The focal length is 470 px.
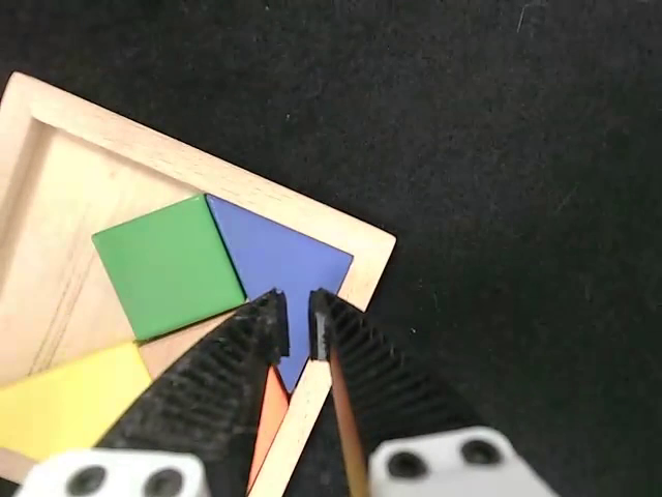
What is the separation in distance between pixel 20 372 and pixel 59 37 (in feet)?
0.353

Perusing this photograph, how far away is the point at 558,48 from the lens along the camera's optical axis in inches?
5.79

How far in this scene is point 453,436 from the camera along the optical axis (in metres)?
0.081

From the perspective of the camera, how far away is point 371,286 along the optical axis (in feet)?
0.487

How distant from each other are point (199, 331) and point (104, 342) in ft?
0.108

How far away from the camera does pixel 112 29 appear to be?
145 millimetres

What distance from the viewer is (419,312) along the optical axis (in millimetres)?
156

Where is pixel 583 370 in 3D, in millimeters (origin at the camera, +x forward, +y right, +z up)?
(160, 88, -44)

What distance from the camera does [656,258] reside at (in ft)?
0.513

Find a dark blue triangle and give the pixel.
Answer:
[284,260]

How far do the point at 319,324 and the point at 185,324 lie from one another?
0.049 meters

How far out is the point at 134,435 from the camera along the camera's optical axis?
8.2cm

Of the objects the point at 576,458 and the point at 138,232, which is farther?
the point at 576,458

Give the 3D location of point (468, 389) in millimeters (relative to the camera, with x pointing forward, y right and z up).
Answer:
(160, 49, -50)

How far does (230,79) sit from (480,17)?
0.079 meters

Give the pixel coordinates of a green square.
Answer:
[164,264]

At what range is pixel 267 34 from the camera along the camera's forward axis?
145 millimetres
